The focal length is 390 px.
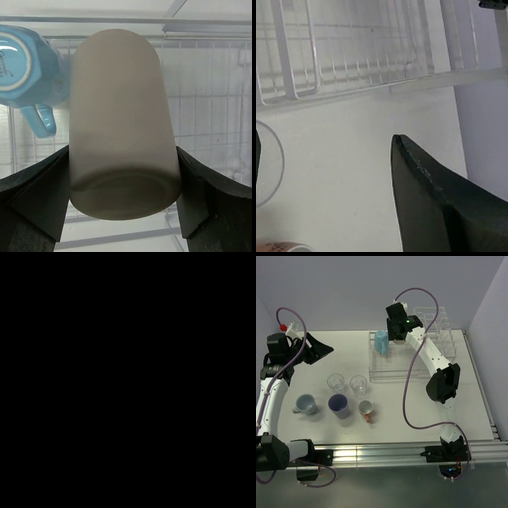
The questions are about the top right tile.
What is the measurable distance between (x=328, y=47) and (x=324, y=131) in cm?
12.9

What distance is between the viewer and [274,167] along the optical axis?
1.579ft

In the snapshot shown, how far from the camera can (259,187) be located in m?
0.46

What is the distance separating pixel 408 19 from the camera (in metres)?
0.77

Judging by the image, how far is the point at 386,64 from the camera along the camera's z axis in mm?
694

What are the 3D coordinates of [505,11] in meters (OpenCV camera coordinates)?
(0.149, -0.139, 0.475)

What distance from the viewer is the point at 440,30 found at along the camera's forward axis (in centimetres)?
87.3

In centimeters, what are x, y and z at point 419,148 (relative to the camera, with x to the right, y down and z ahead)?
(1.2, 0.7, 13.0)

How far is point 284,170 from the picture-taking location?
49.2 centimetres

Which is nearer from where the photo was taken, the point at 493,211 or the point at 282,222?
the point at 493,211

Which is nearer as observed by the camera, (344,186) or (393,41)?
(344,186)

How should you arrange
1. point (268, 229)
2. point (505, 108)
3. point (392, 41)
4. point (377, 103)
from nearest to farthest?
point (268, 229) < point (377, 103) < point (392, 41) < point (505, 108)

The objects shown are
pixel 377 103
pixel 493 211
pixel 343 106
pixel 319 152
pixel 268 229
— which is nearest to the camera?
pixel 493 211

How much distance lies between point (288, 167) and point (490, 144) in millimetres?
563

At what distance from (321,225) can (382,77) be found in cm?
27.6

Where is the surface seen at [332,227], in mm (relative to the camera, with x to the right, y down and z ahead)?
(-71, 144, 557)

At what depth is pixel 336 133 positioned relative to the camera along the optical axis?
0.58 meters

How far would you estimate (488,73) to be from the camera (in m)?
0.51

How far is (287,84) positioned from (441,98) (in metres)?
0.52

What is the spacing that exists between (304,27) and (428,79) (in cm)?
19.4

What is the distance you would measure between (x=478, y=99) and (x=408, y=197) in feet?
2.73

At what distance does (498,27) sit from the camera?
483 millimetres

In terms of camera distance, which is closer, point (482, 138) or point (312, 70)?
point (312, 70)
